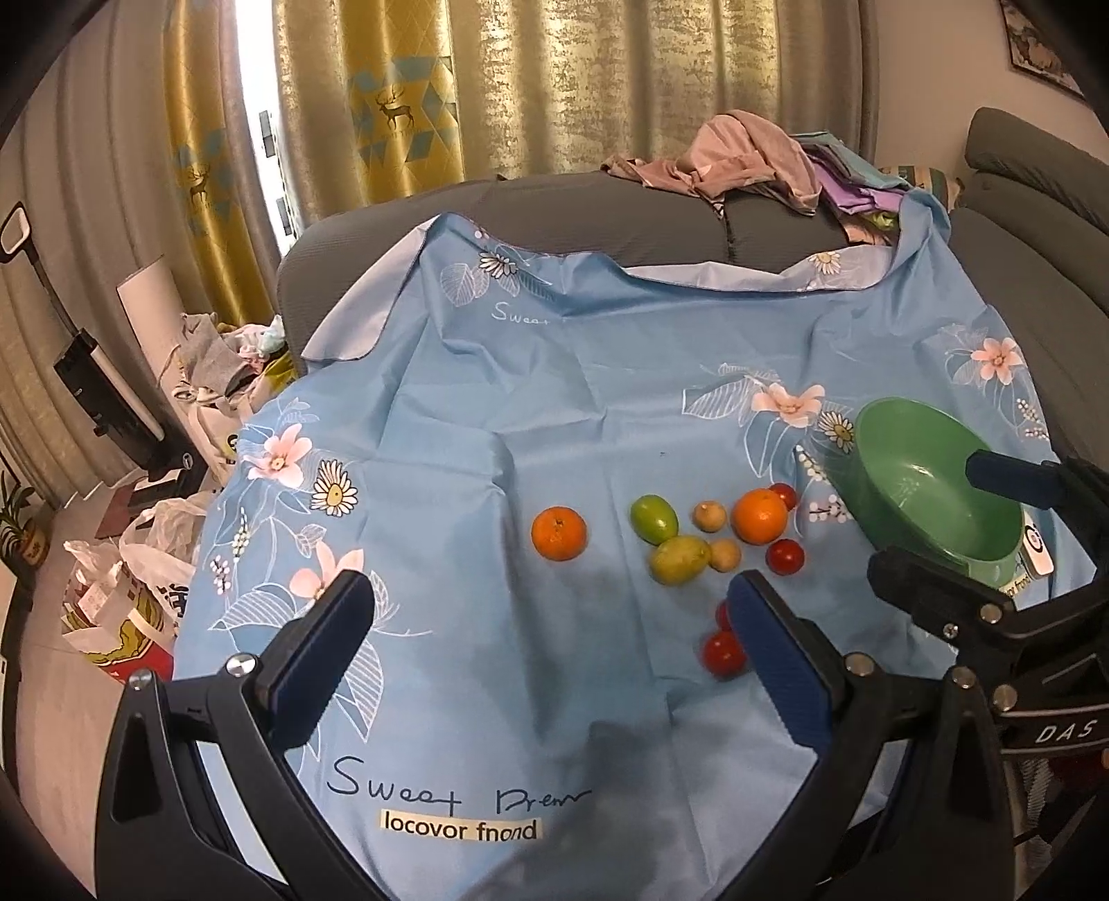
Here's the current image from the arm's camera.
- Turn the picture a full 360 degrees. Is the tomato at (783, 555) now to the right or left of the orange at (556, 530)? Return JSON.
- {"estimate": "right"}
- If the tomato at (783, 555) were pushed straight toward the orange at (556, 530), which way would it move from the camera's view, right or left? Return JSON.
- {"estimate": "left"}
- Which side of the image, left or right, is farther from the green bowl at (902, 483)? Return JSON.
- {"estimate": "left"}
